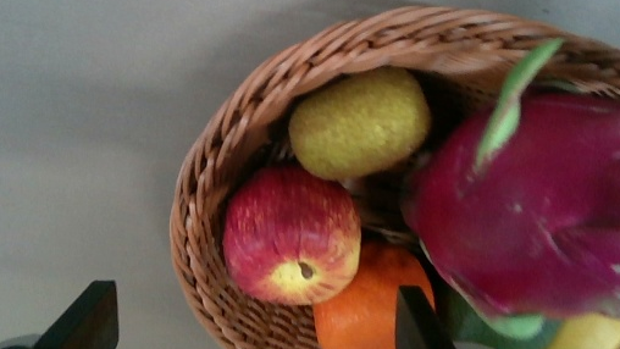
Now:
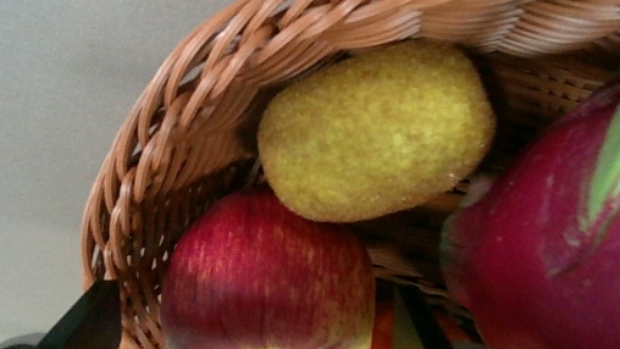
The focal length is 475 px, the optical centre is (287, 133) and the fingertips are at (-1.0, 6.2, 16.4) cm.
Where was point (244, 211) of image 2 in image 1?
[280, 178]
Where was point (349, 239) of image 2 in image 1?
[345, 194]
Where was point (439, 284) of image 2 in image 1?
[397, 227]
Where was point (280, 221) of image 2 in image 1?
[303, 183]
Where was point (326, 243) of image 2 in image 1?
[332, 196]
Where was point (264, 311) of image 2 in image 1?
[300, 237]
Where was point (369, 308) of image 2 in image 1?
[358, 235]
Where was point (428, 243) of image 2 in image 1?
[391, 199]
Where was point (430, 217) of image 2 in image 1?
[392, 181]
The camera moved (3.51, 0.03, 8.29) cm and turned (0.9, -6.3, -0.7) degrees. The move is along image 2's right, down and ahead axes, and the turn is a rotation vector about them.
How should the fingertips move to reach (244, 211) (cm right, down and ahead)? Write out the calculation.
Match in image 1: (280, 178)
Lens distortion: small
Without the rotation = (280, 178) rotated by (-0.9, 6.3, 0.7) degrees = (332, 186)
Parallax in x = 332 - 244 = 88 px
Pixels from centre = 332 - 287 = 45 px
Depth = (focal length * move right - pixels from centre * move ahead) / parallax = (475 * 3.51 - 45 * 8.29) / 88 = (1667.25 - 373.05) / 88 = 1294.2 / 88 = 14.7 cm
Right of the camera = (x - centre x) * depth / focal length = (244 - 287) * 14.7 / 475 = -1.3 cm
Down from the camera = (y - centre y) * depth / focal length = (211 - 133) * 14.7 / 475 = 2.4 cm
From the fingertips = (right, down, depth) - fingertips = (-1.3, 2.4, 14.7) - (-1.0, 6.2, 16.4) = (-0.3, -3.8, -1.7) cm
If I closed now, would that point be between the fingertips? no
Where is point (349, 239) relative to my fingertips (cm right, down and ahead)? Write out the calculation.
Match in image 1: (345, 194)
Lens distortion: small
Without the rotation = (345, 194) rotated by (-0.9, 6.3, 0.7) degrees = (398, 204)
Parallax in x = 398 - 349 = 49 px
Pixels from centre = 398 - 287 = 111 px
Depth = (focal length * move right - pixels from centre * move ahead) / parallax = (475 * 3.51 - 111 * 8.29) / 49 = (1667.25 - 920.19) / 49 = 747.06 / 49 = 15.2 cm
Right of the camera = (x - centre x) * depth / focal length = (349 - 287) * 15.2 / 475 = 2.0 cm
Down from the camera = (y - centre y) * depth / focal length = (239 - 133) * 15.2 / 475 = 3.4 cm
From the fingertips = (right, down, depth) - fingertips = (2.0, 3.4, 15.2) - (-1.0, 6.2, 16.4) = (3.0, -2.8, -1.2) cm
If I closed now, would that point be between the fingertips? no
